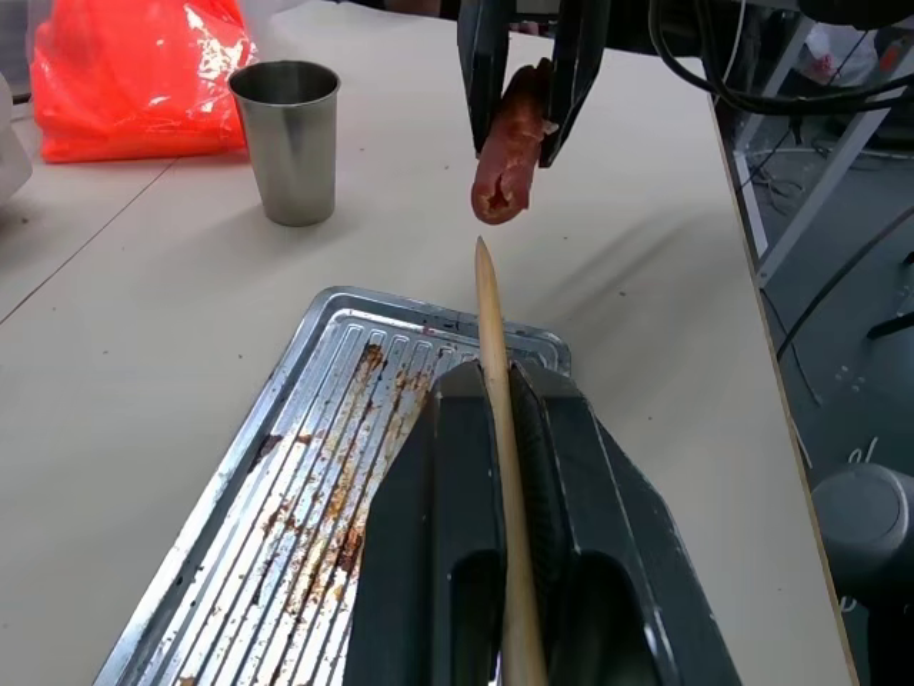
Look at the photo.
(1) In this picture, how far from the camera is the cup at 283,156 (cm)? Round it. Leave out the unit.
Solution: 32
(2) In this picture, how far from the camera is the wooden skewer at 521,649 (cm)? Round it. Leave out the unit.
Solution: 6
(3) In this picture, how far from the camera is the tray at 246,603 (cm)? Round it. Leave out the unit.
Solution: 20
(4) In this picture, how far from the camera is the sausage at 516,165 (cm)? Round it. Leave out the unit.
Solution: 14
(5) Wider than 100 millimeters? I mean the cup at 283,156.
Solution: nope
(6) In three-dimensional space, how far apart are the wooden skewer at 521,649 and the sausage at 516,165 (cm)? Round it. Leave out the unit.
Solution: 11
